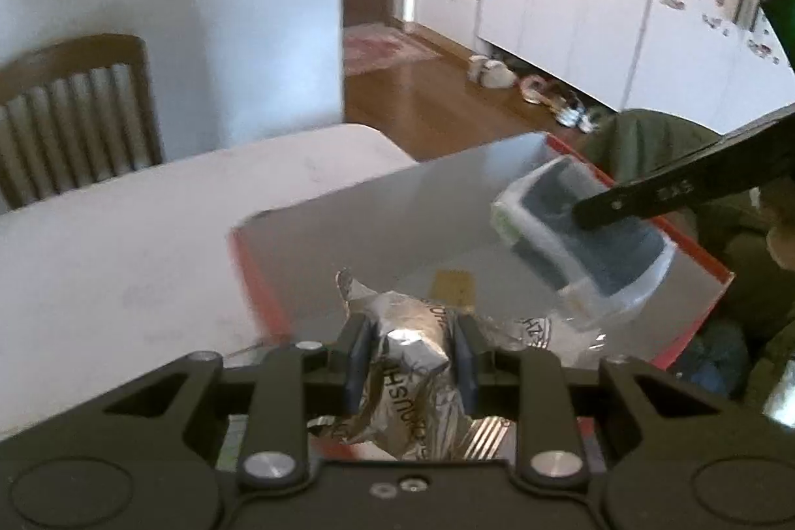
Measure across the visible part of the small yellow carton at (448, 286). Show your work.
Real span ~ 3.5 cm
Edges: (432, 283), (475, 292)
Span in the image = sqrt((475 - 432)**2 + (292 - 283)**2) = 44 px
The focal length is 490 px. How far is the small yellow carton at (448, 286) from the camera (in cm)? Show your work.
Distance from the camera = focal length * real span / span in the image = 490 * 3.5 / 44 = 39.0 cm
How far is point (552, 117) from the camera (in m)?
2.298
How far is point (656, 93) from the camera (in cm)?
177.3
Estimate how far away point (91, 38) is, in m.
0.830
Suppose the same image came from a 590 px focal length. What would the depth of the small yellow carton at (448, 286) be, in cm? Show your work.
Distance from the camera = focal length * real span / span in the image = 590 * 3.5 / 44 = 46.9 cm
